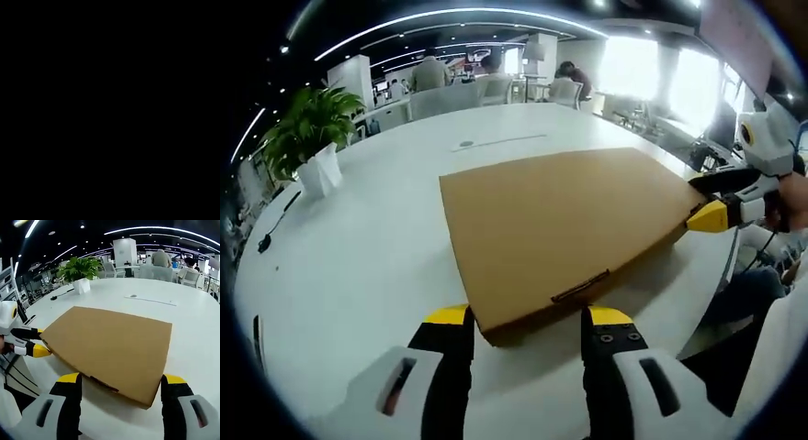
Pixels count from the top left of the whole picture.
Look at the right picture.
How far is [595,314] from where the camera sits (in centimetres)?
9.4

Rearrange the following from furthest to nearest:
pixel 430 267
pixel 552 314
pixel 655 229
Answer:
pixel 430 267, pixel 655 229, pixel 552 314

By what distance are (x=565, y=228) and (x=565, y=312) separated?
0.058 m

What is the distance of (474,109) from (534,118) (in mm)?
389

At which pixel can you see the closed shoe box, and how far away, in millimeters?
(565,220), 141 millimeters

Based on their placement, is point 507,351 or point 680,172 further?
point 680,172

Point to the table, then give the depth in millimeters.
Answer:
(358, 239), 236 millimeters

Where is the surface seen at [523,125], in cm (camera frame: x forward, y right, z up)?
(61.8, -0.4, 34.2)

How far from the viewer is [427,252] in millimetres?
229

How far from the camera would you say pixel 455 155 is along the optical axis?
0.437m

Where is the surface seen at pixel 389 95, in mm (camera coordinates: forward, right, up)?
(3228, -3417, 3272)

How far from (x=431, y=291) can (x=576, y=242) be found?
0.538 feet

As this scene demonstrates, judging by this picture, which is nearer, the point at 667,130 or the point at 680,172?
the point at 680,172

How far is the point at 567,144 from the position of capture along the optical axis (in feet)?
1.638

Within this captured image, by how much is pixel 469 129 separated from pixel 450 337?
0.658m

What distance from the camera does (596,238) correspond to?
0.426ft

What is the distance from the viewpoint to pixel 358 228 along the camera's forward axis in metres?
0.254

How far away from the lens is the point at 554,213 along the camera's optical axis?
146 millimetres

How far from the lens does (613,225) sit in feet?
0.457
